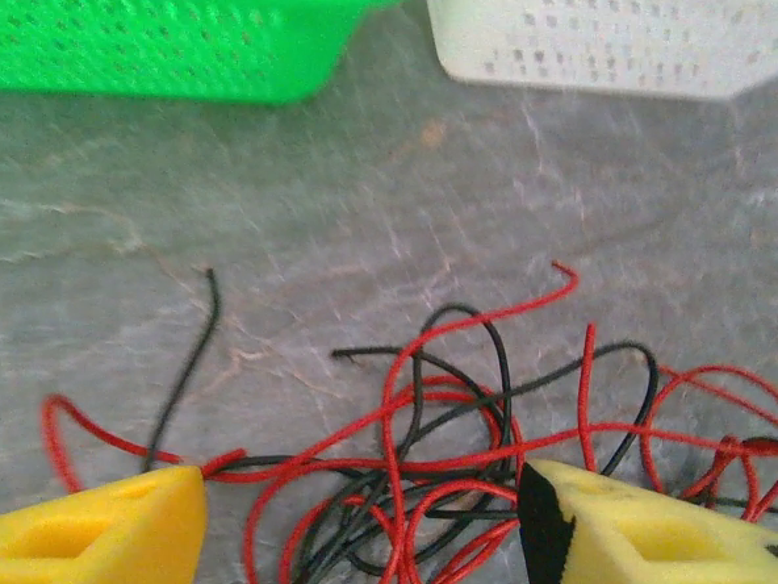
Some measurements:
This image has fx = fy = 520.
Query: I need the white basket at pixel (x=682, y=40) at the green plastic basket at pixel (x=254, y=41). Do I move it left or right in the picture?
Result: Left
Query: gripper needs to back off from the green plastic basket at pixel (x=254, y=41) — up or down in the frame?
Result: Down
Query: Does a forward translation of 9.5 centimetres leave the gripper's fingertips short of the point level with the white basket at pixel (x=682, y=40)?
Result: Yes
Query: Will moving the gripper forward by 7 centimetres overshoot the green plastic basket at pixel (x=254, y=41) at the fingertips?
Result: No
